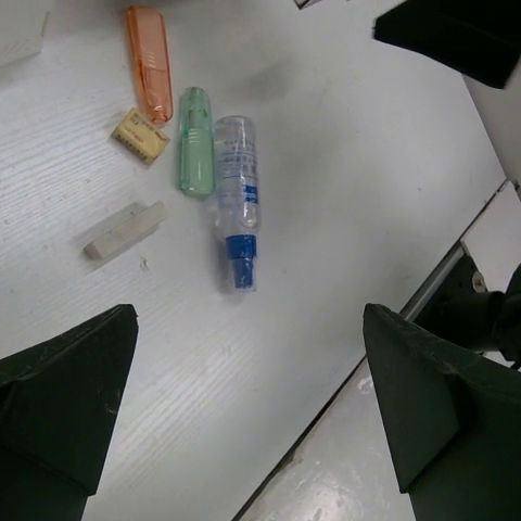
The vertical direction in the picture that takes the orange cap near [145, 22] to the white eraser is down.
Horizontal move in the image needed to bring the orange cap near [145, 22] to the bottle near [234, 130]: right.
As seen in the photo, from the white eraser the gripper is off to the right.
